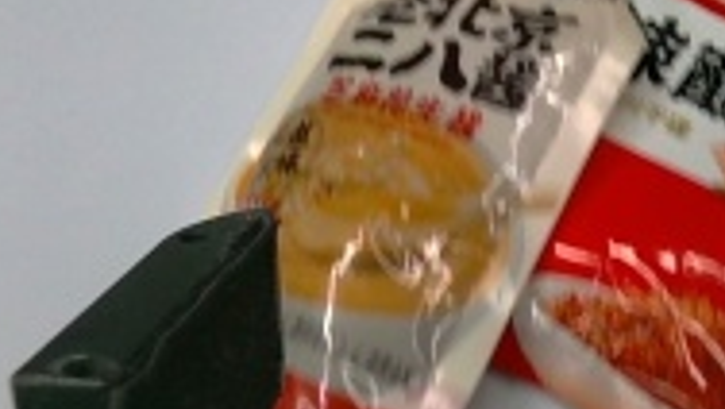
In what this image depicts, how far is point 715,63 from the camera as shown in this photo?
0.703 ft

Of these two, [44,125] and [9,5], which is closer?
[44,125]

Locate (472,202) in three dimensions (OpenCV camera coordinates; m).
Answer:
(0.025, 0.000, 0.188)

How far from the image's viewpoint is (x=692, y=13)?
8.81 inches

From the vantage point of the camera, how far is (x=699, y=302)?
178mm

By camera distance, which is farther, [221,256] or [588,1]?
[588,1]

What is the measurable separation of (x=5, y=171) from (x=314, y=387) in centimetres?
12.9

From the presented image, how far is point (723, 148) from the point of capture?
0.649 ft

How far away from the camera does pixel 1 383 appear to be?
228mm

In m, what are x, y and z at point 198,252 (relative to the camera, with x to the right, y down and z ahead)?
(-0.016, 0.005, 0.089)

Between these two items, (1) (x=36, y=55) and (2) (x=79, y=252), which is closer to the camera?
(2) (x=79, y=252)

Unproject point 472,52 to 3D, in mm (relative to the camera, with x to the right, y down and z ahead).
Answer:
(27, -37, 204)

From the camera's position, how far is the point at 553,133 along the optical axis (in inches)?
7.52

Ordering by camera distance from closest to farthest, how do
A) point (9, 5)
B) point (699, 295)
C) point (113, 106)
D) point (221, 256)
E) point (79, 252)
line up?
point (221, 256), point (699, 295), point (79, 252), point (113, 106), point (9, 5)

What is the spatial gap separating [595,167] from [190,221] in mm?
110

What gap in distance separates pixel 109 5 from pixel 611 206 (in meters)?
0.174

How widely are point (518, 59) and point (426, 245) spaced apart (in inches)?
2.03

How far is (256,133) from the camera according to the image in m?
0.244

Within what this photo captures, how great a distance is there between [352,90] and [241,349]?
5.25 inches

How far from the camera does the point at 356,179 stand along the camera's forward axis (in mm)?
197

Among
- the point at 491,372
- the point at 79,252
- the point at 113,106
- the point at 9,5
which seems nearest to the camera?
the point at 491,372

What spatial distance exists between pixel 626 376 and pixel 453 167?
6.1cm

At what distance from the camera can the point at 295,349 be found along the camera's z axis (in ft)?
0.600
